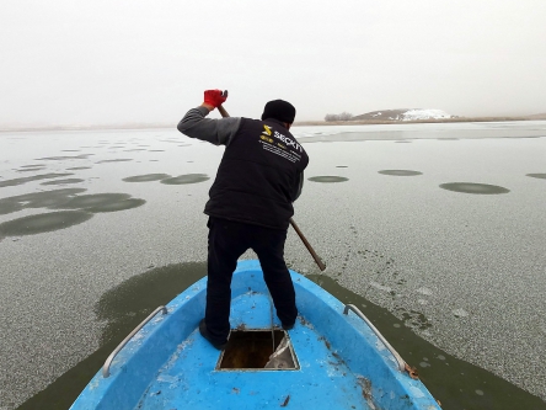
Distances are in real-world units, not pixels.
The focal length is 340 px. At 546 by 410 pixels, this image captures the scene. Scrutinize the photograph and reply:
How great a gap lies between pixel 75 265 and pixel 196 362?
2.22 meters

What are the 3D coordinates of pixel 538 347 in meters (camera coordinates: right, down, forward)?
(1.68, 0.90, 2.13)

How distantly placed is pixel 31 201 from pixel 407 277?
6.37 m

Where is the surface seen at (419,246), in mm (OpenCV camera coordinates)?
(1627, 462, 3745)

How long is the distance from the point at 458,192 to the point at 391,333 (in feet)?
15.4

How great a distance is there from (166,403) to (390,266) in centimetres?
235

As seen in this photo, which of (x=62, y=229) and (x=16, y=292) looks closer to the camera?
(x=16, y=292)

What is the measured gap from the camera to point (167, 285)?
312 centimetres

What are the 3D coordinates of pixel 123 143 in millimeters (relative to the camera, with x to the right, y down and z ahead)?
(-9174, -3785, 21180)

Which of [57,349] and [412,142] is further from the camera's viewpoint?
[412,142]

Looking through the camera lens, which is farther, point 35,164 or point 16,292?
point 35,164

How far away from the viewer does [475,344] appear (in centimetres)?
218

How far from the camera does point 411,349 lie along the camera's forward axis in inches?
85.2

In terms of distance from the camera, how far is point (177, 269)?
3.44 m

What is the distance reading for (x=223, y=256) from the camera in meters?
1.97

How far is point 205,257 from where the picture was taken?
3655 mm

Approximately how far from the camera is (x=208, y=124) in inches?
80.6

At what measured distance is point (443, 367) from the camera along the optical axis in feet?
6.58

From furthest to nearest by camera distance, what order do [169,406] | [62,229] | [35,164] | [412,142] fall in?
[412,142] → [35,164] → [62,229] → [169,406]

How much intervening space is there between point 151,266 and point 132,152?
12.9 metres

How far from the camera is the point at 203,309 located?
235 cm

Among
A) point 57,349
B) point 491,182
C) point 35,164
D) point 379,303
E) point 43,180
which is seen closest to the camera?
point 57,349

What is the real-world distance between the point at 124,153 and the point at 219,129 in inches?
550
